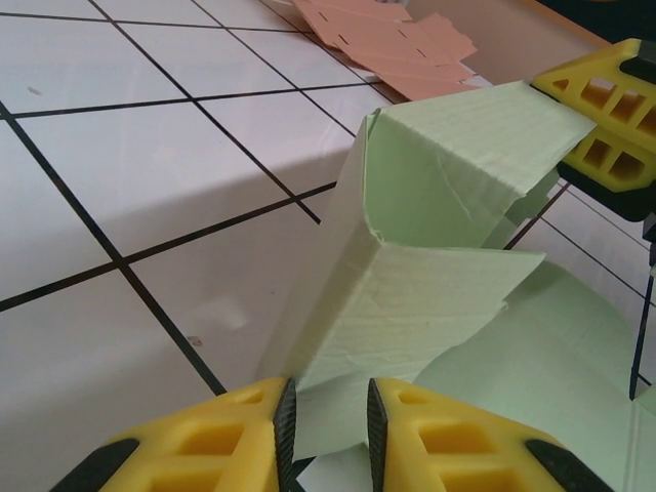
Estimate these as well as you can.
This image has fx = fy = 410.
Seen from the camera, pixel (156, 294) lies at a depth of 15 cm.
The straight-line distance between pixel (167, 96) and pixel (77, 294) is 15 cm.
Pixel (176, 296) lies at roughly 16 cm from the camera.
